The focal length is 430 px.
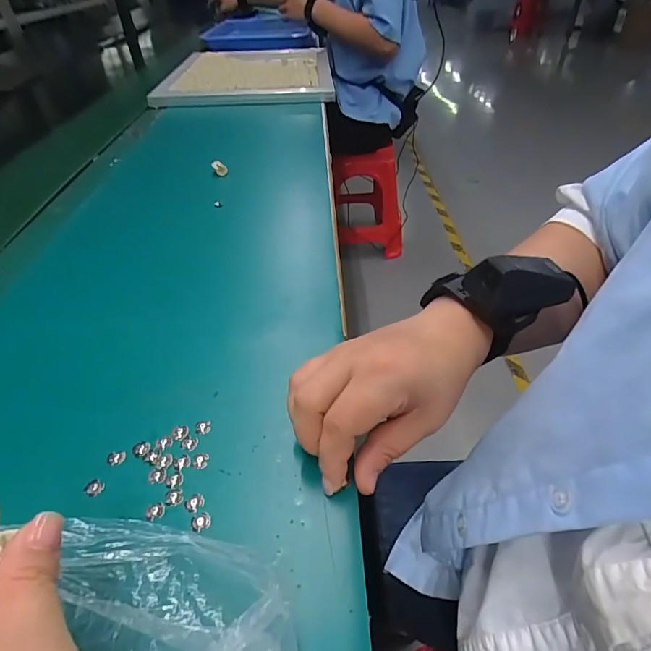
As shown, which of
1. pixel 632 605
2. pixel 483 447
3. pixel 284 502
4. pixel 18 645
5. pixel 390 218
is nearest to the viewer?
pixel 18 645

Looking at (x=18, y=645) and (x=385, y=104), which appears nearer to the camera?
(x=18, y=645)

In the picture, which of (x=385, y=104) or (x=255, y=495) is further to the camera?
(x=385, y=104)

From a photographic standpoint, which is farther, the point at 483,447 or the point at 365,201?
the point at 365,201

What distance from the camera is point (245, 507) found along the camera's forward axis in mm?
239

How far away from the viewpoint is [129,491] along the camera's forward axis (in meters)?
0.247

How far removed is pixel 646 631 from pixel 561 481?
61 mm

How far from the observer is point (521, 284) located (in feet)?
0.813

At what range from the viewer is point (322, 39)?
1367 millimetres

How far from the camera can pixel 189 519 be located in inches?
9.26

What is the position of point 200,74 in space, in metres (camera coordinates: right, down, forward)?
(-0.274, -0.549, 0.941)

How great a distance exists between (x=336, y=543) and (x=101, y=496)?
0.137m

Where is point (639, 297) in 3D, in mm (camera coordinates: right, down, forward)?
(135, -12, 185)

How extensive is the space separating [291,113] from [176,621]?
878 mm

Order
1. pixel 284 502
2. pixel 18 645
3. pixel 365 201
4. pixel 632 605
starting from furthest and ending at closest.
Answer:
1. pixel 365 201
2. pixel 284 502
3. pixel 632 605
4. pixel 18 645

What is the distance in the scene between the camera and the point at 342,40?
1.322 metres

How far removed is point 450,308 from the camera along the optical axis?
28.9 centimetres

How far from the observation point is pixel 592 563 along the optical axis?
174 millimetres

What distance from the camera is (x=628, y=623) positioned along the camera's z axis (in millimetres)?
150

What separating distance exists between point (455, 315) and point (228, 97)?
0.784 metres

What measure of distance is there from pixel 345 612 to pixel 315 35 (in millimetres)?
1564

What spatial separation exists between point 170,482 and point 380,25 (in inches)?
51.59

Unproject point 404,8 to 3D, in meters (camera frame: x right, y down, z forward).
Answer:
(0.216, -0.864, 1.174)
